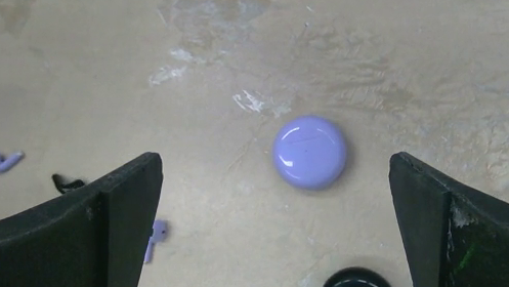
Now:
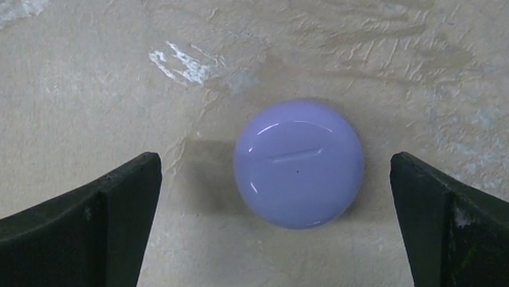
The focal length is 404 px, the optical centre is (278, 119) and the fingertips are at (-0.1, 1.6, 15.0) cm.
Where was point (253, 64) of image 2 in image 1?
[288, 101]
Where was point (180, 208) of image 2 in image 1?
[242, 183]
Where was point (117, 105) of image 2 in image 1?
[212, 123]
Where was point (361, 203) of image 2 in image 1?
[348, 182]
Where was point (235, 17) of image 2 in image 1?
[279, 77]
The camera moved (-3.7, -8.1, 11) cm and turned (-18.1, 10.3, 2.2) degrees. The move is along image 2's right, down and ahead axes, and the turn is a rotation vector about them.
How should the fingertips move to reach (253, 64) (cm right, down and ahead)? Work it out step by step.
Match in image 1: (288, 101)
Lens distortion: small
With the camera's turn undone = (288, 101) rotated by (18.1, -10.3, -2.2) degrees = (209, -34)
Parallax in y = -34 − 64 = -98 px
Pixels from centre = -34 − 119 = -153 px
Depth = (focal length × move down − pixels from centre × move ahead) / parallax = (404 × (-8.1) − (-153) × 11) / (-98) = (-3272.4 − (-1683)) / (-98) = -1589.4 / (-98) = 16.2 cm
Right of the camera = (x − centre x) × depth / focal length = (253 − 278) × 16.2 / 404 = -1.0 cm
Down from the camera = (y − centre y) × depth / focal length = (64 − 119) × 16.2 / 404 = -2.2 cm
Offset = (right, down, depth) − fingertips = (-1.0, -2.2, 16.2) − (-0.1, 1.6, 15.0) = (-0.9, -3.8, 1.2) cm
Between the fingers? no
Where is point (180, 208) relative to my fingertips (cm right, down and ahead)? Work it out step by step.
Match in image 1: (242, 183)
Lens distortion: small
With the camera's turn undone = (242, 183) rotated by (18.1, -10.3, -2.2) degrees = (166, 57)
Parallax in y = 57 − 208 = -151 px
Pixels from centre = 57 − 119 = -62 px
Depth = (focal length × move down − pixels from centre × move ahead) / parallax = (404 × (-8.1) − (-62) × 11) / (-151) = (-3272.4 − (-682)) / (-151) = -2590.4 / (-151) = 17.2 cm
Right of the camera = (x − centre x) × depth / focal length = (180 − 278) × 17.2 / 404 = -4.2 cm
Down from the camera = (y − centre y) × depth / focal length = (208 − 119) × 17.2 / 404 = 3.8 cm
Offset = (right, down, depth) − fingertips = (-4.2, 3.8, 17.2) − (-0.1, 1.6, 15.0) = (-4.1, 2.2, 2.2) cm
Between the fingers? no
